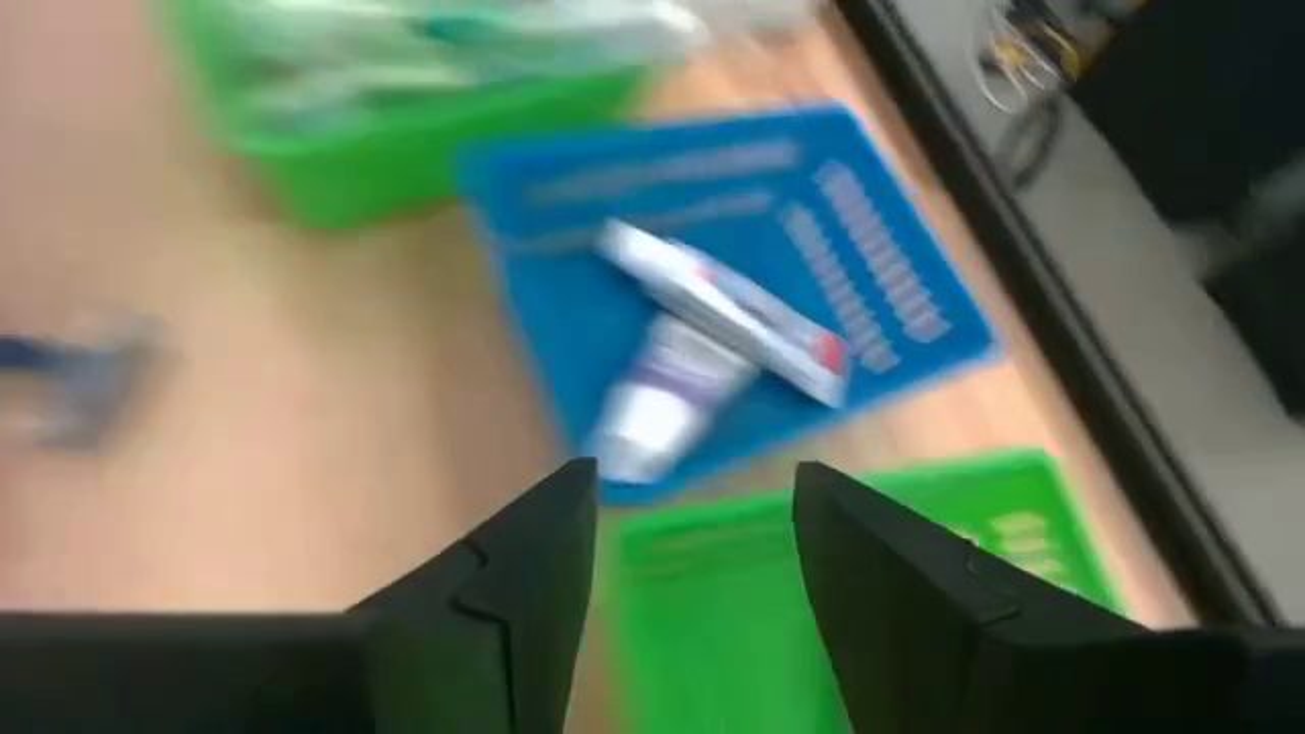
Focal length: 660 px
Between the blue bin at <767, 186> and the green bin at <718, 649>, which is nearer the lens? the green bin
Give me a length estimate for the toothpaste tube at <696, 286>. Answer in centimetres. 11.1 centimetres
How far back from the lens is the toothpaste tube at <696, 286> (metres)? 0.241 metres
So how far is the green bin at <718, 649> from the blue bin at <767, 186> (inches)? 6.9 inches
